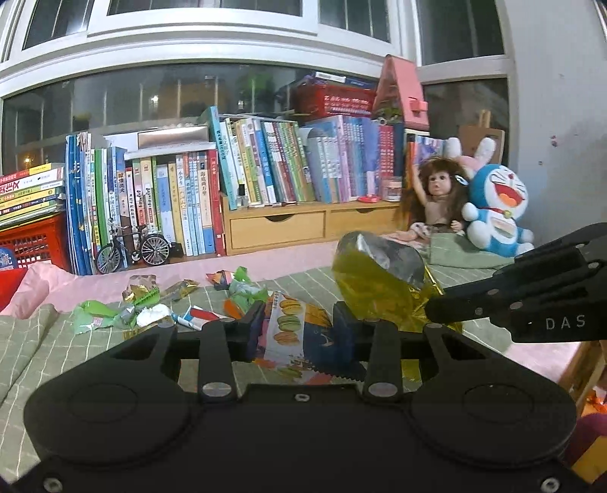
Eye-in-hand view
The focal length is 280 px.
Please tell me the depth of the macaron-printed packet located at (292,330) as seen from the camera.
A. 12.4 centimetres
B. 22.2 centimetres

A. 12.4 centimetres

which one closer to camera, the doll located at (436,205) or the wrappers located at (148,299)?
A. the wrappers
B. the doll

A. the wrappers

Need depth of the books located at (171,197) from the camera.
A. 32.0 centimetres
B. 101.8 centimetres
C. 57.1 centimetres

C. 57.1 centimetres

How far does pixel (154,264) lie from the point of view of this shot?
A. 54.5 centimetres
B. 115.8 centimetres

A. 54.5 centimetres

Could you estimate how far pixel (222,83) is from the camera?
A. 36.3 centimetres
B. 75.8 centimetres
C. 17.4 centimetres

B. 75.8 centimetres

